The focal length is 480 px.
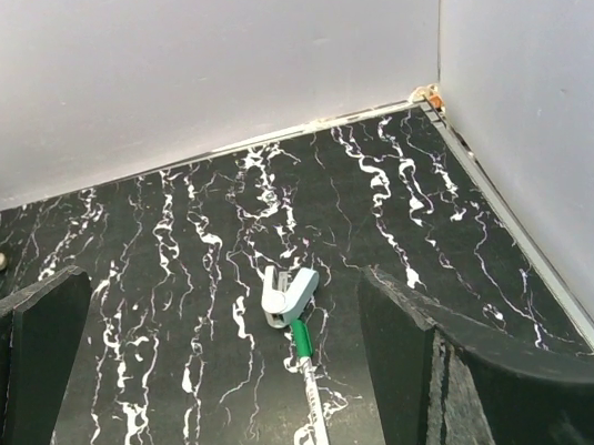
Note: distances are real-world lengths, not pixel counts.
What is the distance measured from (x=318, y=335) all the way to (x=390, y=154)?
0.28m

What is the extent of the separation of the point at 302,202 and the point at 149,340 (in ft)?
0.81

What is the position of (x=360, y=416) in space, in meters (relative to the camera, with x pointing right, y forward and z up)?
(0.050, 0.400, -0.159)

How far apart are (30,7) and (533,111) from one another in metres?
0.58

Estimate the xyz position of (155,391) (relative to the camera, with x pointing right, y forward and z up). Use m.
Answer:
(-0.134, 0.443, -0.160)

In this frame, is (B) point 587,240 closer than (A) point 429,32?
Yes

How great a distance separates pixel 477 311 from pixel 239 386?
0.746ft

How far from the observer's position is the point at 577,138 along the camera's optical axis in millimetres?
423

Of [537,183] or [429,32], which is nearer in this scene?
[537,183]

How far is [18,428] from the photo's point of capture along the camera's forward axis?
3.82 inches

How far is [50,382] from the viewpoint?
0.379 feet

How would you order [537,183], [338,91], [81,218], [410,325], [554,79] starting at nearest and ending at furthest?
1. [410,325]
2. [554,79]
3. [537,183]
4. [81,218]
5. [338,91]

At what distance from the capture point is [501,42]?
514mm

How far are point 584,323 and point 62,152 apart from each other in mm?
682

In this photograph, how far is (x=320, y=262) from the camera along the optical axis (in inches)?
20.75

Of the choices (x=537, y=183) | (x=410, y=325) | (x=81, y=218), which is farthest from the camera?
(x=81, y=218)

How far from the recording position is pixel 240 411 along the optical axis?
0.42m

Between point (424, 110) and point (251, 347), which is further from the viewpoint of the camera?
point (424, 110)

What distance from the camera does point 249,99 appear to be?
700 millimetres

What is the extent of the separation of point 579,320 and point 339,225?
243mm

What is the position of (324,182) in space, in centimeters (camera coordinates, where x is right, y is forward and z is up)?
(3.3, 62.1, 5.1)

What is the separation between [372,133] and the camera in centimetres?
67.9

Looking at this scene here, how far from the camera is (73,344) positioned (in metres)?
0.14
